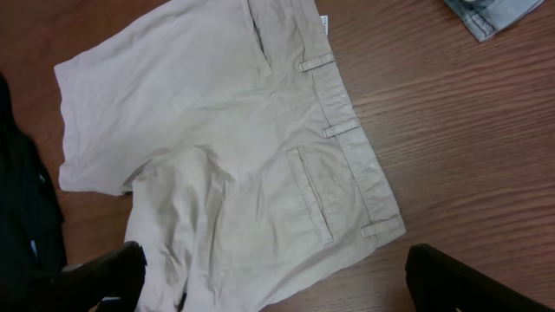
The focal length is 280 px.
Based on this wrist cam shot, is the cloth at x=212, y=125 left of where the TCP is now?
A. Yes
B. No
A
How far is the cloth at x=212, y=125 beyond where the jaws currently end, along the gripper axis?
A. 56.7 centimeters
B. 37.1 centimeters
B
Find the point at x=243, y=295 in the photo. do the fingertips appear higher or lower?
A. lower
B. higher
B
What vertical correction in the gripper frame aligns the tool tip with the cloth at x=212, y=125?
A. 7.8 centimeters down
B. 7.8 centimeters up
A
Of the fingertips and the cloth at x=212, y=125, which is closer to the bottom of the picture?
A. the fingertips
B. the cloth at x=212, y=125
A
